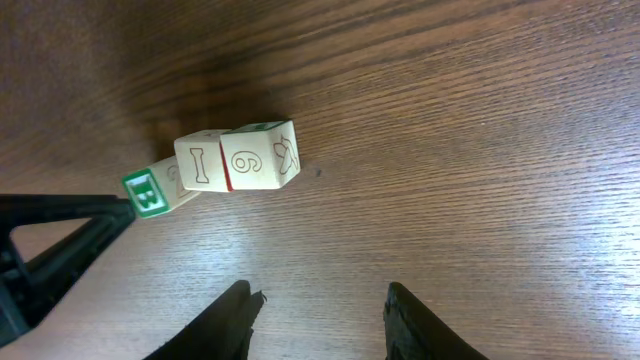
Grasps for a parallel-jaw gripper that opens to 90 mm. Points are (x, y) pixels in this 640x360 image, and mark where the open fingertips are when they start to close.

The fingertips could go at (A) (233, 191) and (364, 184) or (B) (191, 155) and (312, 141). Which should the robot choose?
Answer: B

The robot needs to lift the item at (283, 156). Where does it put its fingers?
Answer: [[237, 105], [255, 194]]

